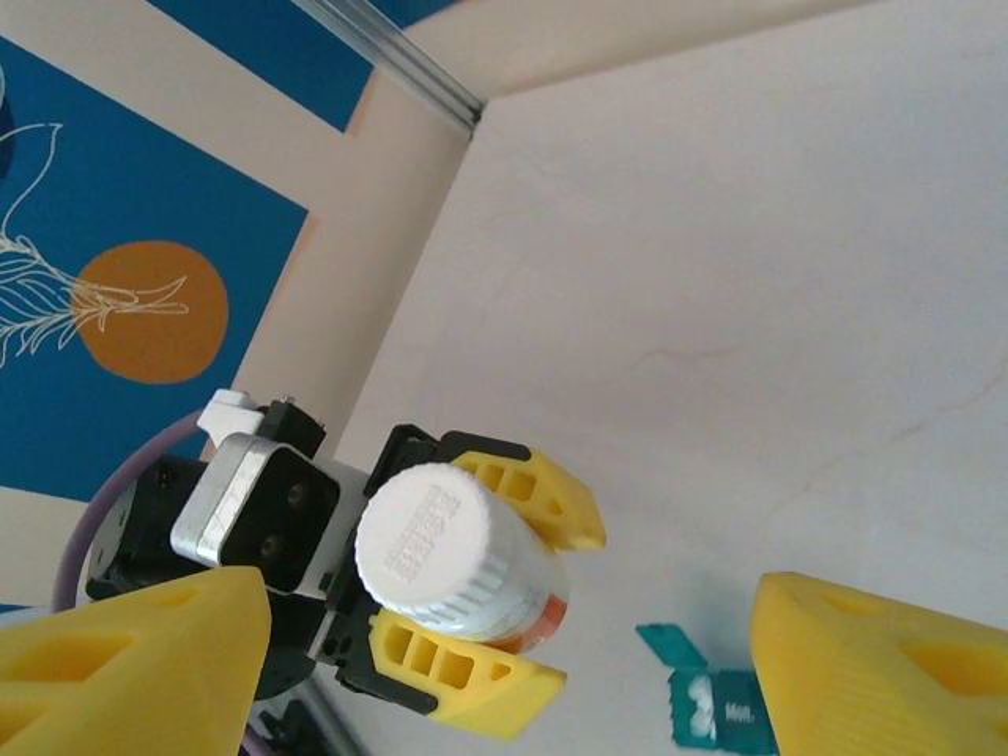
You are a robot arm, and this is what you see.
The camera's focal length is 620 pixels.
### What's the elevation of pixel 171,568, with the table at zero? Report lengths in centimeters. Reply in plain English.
Measured up from the table, pixel 171,568 is at 28.4 centimetres.

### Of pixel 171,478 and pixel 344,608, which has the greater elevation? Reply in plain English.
The one that's higher is pixel 171,478.

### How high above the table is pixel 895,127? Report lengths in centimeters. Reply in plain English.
Relative to the table, the height of pixel 895,127 is 0.0 centimetres.

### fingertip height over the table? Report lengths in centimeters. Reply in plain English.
The fingertips are 30.4 centimetres off the table.

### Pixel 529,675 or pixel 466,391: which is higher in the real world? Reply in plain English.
Of pixel 529,675 and pixel 466,391, pixel 529,675 is higher.

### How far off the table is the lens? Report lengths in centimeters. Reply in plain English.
The camera is 37.5 centimetres above the table.

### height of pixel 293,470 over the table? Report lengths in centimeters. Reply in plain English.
Measured up from the table, pixel 293,470 is at 28.6 centimetres.

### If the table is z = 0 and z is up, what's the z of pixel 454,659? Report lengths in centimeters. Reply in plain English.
Pixel 454,659 is 23.6 centimetres above the table.

